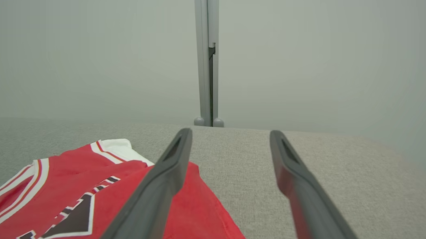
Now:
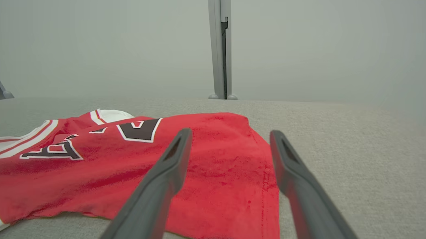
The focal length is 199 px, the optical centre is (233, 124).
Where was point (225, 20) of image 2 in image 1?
[212, 46]
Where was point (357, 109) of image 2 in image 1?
[342, 141]
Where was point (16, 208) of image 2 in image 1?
out of view
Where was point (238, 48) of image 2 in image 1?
[225, 73]
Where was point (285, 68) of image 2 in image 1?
[271, 94]
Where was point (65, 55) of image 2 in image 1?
[46, 72]
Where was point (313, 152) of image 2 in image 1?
hidden
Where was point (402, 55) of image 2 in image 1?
[384, 84]
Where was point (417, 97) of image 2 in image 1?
[399, 124]
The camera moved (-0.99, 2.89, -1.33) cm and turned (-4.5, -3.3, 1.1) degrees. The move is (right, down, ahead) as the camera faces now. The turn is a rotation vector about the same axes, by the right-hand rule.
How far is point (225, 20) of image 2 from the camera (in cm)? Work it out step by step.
Match in image 1: (212, 46)
Lens distortion: small
Without the rotation = (212, 46) rotated by (4.5, 3.3, -1.1) degrees = (221, 28)
Shift in y = 28 - 20 = 8 px, too small to triangulate
Depth ~ 60.0 cm
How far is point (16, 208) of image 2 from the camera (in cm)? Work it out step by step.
Match in image 1: out of view, so can't triangulate
Depth ~ 18.4 cm
